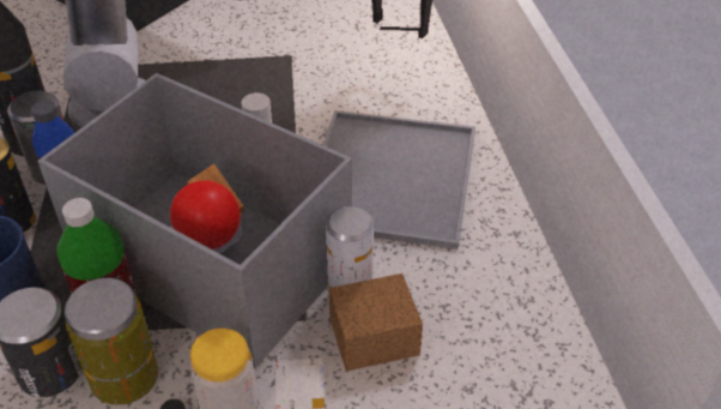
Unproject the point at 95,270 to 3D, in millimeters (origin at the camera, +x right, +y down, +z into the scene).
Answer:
(-285, 71, 901)

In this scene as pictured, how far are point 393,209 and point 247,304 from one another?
0.318 metres

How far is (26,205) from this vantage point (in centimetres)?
109.2

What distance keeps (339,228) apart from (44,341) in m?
0.333

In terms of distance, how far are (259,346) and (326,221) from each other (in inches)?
6.24

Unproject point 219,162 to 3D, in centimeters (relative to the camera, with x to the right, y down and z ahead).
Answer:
(-18.5, -5.5, 111.1)

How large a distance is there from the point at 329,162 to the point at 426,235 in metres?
0.195

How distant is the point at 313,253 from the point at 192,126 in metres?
0.258

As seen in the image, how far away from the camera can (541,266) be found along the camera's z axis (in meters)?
1.073

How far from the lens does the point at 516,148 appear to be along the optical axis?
1316mm

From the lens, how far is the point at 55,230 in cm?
111.3

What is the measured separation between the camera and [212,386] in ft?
2.777

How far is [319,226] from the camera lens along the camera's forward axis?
95.8 cm

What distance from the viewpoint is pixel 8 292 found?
955 millimetres

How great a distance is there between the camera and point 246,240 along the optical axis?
1098mm

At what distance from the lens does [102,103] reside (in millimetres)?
1190

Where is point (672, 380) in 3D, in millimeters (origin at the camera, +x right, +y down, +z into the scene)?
(331, 187, 923)
